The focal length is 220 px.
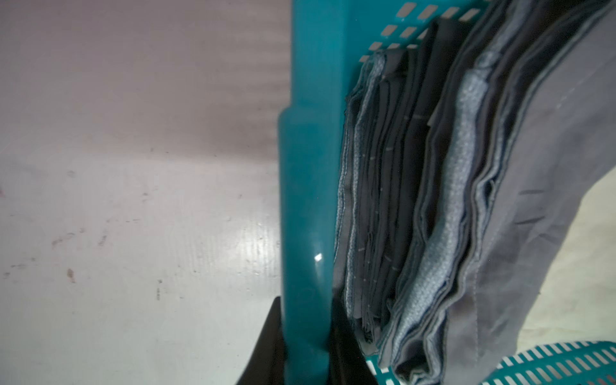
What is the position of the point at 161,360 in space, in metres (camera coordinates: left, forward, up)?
(0.125, 0.183, -0.136)

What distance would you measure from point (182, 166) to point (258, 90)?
0.231 feet

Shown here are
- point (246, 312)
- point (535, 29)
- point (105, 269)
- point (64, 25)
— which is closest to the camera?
point (535, 29)

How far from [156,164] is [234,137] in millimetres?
53

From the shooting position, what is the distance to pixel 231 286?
0.177 m

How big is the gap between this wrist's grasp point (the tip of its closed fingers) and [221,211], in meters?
0.097

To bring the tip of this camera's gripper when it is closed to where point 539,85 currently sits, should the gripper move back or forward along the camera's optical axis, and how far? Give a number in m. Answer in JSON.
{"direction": "back", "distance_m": 0.024}

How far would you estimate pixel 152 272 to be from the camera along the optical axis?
0.529ft

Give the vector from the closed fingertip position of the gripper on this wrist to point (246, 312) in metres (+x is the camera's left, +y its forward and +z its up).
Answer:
(0.054, 0.092, -0.050)

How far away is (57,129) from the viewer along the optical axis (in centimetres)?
12.7

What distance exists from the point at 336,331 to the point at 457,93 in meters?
0.089

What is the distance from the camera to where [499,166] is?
80 mm

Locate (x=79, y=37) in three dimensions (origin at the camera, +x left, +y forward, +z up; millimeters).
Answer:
(126, 119, 79)

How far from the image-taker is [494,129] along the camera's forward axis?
0.077 metres

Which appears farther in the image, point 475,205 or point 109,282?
point 109,282

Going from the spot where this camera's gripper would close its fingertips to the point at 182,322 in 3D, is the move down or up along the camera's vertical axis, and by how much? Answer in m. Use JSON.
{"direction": "down", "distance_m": 0.052}

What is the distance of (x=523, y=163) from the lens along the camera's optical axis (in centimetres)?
8.4

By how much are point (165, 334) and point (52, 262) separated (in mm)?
91

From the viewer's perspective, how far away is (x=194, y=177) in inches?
5.86

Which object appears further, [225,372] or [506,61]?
[225,372]

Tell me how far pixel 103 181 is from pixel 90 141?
0.078 ft

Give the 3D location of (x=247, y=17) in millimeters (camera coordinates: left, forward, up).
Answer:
(37, 131, 98)

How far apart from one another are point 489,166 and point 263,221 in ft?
0.451

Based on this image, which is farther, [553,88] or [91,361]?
[91,361]

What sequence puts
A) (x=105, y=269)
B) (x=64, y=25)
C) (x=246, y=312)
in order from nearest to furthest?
(x=64, y=25), (x=105, y=269), (x=246, y=312)

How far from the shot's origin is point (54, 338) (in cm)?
16.0

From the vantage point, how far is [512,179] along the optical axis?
8.6 cm
